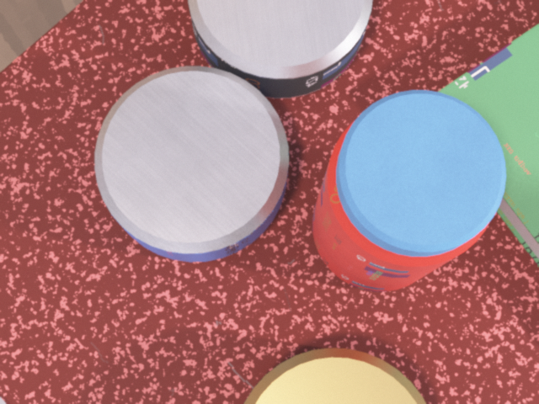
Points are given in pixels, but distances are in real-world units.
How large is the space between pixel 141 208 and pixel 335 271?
90mm

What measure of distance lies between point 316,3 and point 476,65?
0.089 m

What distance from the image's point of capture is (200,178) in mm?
351

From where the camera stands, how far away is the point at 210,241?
0.345m

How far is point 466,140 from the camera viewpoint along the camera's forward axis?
0.899 ft

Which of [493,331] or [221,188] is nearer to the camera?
[221,188]

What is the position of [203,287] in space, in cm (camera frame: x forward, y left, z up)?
(37.6, 3.0, -3.9)

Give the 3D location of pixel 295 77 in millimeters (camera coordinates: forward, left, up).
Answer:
(365, -12, 56)

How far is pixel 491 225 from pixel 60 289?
20.3cm

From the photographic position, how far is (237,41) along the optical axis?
0.364m

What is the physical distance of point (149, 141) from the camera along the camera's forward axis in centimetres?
35.4

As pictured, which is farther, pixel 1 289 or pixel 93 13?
pixel 93 13

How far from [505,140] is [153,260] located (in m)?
0.171

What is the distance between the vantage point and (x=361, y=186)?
0.887ft

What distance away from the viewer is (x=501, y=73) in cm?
37.9

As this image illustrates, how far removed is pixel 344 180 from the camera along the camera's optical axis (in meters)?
0.271

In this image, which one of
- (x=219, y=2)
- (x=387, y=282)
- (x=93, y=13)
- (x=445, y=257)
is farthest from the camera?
(x=93, y=13)
